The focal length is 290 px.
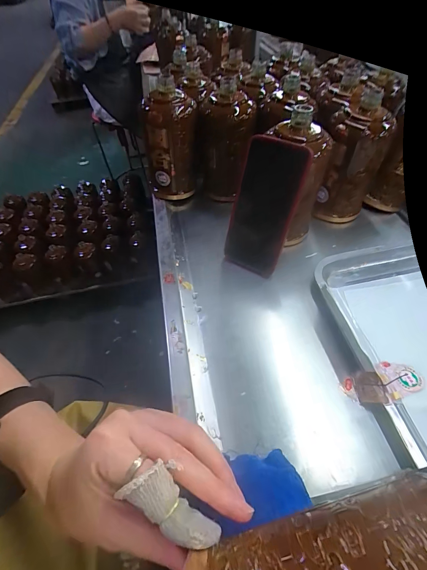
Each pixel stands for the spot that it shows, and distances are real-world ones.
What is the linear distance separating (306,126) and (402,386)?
0.323 meters

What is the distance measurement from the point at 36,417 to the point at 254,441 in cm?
20.0

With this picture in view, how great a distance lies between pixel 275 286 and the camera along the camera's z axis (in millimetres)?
400

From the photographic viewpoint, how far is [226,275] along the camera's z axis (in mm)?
417

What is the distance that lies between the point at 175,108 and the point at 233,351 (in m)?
0.368

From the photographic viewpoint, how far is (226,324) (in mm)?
367

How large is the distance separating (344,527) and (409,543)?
0.090ft

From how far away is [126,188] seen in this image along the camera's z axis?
1.448 meters

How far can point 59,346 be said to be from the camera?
3.788 ft

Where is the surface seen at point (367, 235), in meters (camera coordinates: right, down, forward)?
(0.272, -0.087, 0.514)

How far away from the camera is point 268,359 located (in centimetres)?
33.9

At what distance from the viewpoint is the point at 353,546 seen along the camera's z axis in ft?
0.458

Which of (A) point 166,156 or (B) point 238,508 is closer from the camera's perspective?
(B) point 238,508

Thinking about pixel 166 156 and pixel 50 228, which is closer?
pixel 166 156

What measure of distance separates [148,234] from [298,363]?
0.912 metres

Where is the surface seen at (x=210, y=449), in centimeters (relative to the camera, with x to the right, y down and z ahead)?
(-0.2, 11.3, 20.1)

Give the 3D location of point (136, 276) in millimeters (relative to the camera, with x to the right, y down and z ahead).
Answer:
(-323, -36, 1219)

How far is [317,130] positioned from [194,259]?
9.35 inches

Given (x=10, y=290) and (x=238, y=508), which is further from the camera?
(x=10, y=290)

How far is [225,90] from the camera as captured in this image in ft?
1.496

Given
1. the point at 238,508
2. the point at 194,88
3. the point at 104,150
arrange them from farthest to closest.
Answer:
the point at 104,150
the point at 194,88
the point at 238,508

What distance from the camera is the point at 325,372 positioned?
329 millimetres

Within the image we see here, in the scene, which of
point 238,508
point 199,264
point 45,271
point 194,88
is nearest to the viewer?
point 238,508
